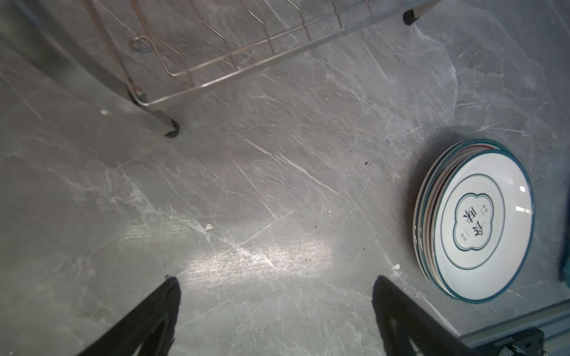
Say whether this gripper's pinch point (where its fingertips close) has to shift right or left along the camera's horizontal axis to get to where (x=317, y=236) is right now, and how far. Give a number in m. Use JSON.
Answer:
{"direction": "right", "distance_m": 0.046}

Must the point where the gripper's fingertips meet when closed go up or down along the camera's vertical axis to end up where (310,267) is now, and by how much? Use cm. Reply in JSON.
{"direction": "down", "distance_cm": 4.9}

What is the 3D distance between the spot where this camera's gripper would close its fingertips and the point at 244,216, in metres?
0.120

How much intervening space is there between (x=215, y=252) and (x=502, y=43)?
482 millimetres

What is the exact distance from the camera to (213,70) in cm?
19.5

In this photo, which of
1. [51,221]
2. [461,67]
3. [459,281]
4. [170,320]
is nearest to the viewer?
[170,320]

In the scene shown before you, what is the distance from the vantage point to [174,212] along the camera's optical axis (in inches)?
7.58

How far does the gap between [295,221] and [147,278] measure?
154 millimetres

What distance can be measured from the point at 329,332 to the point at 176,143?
0.267 m

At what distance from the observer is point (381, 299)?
0.298 feet

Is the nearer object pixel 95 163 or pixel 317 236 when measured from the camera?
pixel 95 163

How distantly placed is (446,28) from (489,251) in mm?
284

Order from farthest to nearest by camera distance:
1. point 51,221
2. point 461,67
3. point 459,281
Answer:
point 461,67 > point 459,281 > point 51,221

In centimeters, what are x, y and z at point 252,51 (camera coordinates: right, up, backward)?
(-2.6, 11.8, -20.4)

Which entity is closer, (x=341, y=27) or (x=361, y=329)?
(x=341, y=27)

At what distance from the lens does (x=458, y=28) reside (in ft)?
0.897

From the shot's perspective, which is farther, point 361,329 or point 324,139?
point 361,329

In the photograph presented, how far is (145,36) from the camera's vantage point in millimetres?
178

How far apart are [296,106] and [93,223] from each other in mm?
219

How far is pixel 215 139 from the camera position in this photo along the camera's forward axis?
0.652 ft

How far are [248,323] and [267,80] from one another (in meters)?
0.243

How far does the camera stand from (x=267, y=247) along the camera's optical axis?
0.710 feet

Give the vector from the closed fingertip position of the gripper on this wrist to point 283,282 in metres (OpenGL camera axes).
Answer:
(0.007, -0.062, -0.129)

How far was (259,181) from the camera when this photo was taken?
0.211 metres

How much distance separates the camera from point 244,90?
204 millimetres

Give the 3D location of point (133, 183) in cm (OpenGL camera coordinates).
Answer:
(-13.2, -0.7, -18.3)

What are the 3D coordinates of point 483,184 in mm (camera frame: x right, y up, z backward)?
(259, -12, -250)
